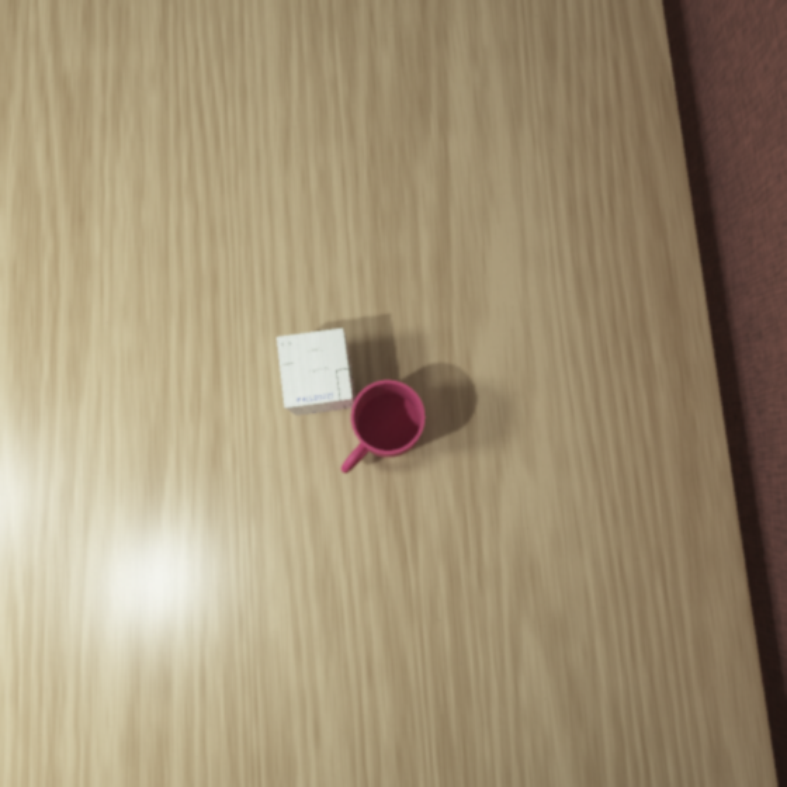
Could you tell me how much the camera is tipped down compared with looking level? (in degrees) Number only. 82
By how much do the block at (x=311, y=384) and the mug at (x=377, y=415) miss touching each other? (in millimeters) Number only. 5
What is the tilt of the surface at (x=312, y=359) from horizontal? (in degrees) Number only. 0
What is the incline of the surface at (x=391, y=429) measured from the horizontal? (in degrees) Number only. 0
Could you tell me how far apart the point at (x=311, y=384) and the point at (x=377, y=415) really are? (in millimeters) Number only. 101
